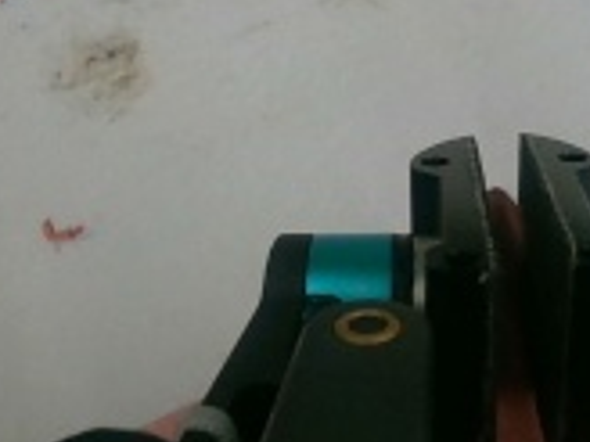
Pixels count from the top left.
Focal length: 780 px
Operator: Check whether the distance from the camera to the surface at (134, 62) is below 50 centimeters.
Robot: yes
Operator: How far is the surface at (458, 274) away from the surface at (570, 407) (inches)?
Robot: 0.8 inches
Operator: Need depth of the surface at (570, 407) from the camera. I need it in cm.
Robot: 8.4 centimeters
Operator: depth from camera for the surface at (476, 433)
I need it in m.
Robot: 0.085 meters
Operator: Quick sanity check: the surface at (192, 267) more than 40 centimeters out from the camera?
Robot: no
